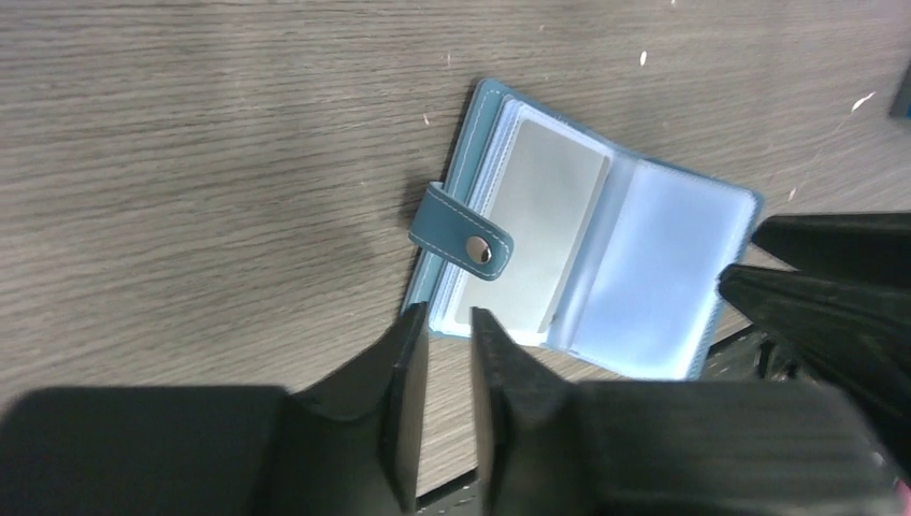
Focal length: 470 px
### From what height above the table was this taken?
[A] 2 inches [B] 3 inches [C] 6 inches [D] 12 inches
C

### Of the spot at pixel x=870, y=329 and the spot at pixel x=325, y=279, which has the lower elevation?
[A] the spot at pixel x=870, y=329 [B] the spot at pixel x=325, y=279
B

